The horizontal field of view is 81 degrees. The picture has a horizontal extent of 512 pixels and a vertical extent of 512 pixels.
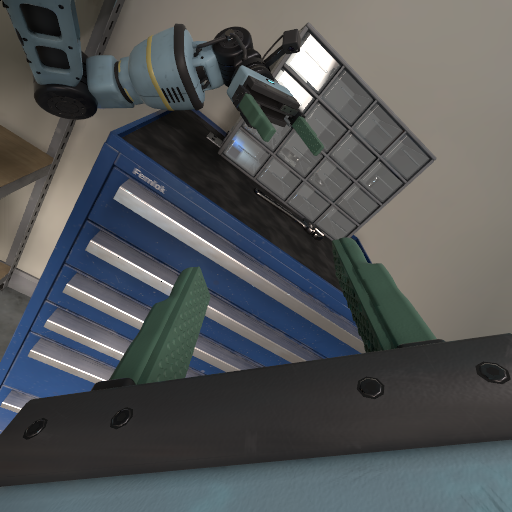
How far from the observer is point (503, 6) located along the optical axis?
0.67 metres

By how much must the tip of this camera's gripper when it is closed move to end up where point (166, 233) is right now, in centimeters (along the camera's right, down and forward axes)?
(-15.1, -4.4, 32.8)

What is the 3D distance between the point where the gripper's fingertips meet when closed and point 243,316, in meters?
0.42

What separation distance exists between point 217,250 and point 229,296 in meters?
0.13

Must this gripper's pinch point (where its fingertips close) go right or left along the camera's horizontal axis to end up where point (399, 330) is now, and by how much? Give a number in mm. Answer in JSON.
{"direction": "right", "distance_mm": 33}

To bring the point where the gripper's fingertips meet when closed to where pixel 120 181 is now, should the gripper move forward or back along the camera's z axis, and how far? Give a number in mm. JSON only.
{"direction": "forward", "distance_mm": 282}

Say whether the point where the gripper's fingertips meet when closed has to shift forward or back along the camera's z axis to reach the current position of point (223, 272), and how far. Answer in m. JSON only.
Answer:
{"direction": "forward", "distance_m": 0.368}

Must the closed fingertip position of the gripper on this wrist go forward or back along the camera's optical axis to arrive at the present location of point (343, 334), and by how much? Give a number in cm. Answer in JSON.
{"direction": "forward", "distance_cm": 39.8}

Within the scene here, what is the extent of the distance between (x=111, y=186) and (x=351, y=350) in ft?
1.79

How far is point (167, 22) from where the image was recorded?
0.70 m

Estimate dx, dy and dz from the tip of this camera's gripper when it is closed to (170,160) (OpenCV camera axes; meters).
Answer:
(-0.146, -0.164, 0.333)

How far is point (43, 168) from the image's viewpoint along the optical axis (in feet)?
2.69

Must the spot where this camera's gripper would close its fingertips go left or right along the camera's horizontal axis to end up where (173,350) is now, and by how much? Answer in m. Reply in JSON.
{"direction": "left", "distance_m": 0.036}

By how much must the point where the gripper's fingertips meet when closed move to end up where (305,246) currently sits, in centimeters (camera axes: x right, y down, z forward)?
(9.8, -2.7, 47.2)

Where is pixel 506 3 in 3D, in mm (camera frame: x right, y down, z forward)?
(566, -571, 669)

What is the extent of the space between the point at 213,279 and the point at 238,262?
84 millimetres

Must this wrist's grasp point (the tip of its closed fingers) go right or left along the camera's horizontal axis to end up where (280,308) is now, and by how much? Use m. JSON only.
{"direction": "right", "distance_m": 0.041}

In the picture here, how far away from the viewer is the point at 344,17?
2.258 ft

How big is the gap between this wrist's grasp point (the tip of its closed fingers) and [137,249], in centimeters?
40.4

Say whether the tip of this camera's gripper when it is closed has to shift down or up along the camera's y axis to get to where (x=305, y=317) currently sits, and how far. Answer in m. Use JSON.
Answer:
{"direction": "down", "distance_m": 0.103}
